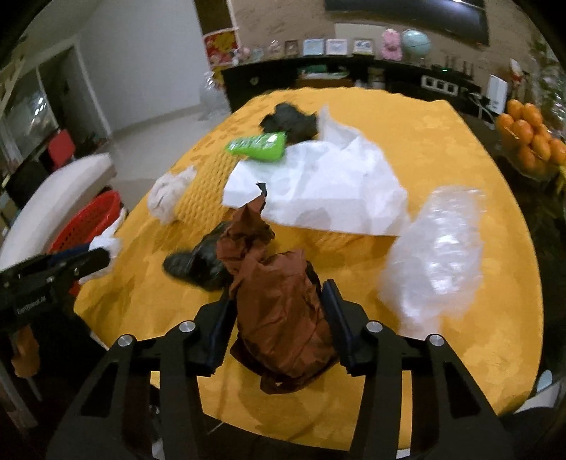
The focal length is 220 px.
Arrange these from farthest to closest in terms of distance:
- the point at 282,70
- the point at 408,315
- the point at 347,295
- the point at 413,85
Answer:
1. the point at 282,70
2. the point at 413,85
3. the point at 347,295
4. the point at 408,315

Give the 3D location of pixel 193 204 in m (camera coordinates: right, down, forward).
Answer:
(-0.079, -0.025, 0.184)

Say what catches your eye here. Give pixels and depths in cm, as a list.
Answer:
- brown paper bag (280,311): 9.5 cm
- green wrapper (258,144): 17.2 cm
- black plastic wad (198,264): 13.4 cm
- white sheet (318,183): 15.7 cm

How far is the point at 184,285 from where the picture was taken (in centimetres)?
16.6

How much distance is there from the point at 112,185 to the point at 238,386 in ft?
5.967

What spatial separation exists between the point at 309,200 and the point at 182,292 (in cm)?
12.4

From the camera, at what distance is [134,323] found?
5.70 inches

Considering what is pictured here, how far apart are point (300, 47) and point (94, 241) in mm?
1443

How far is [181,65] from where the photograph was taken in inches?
60.13

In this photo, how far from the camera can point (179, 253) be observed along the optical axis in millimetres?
135

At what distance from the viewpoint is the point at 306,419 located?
0.092 meters

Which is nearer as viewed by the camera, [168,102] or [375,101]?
[375,101]

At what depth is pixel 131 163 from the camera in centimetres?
146.0

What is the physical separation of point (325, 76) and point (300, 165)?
129.1 cm

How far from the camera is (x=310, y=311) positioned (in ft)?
0.332

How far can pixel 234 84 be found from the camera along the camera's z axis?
3.934ft

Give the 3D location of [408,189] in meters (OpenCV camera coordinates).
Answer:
(0.137, -0.047, 0.203)

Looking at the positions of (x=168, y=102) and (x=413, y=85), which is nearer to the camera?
(x=413, y=85)
